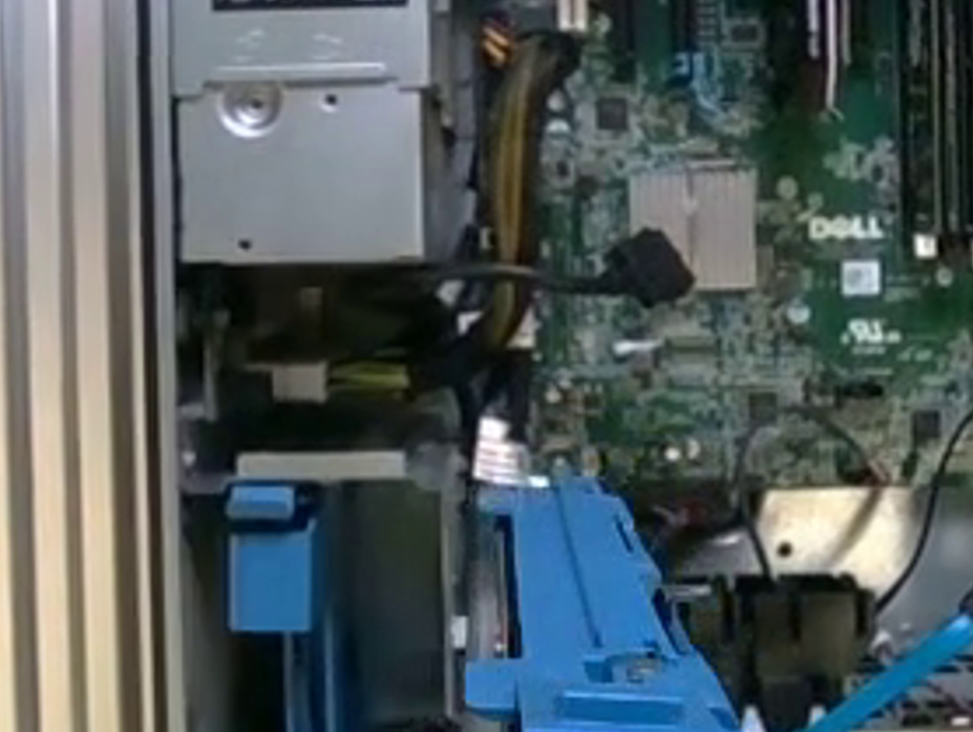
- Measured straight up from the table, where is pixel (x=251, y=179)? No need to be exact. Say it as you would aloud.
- Seventeen centimetres.
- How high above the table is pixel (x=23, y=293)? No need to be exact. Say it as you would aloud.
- Zero centimetres.
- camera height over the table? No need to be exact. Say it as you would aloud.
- Fifty-two centimetres.
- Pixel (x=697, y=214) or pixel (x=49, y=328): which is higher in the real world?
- Pixel (x=697, y=214).
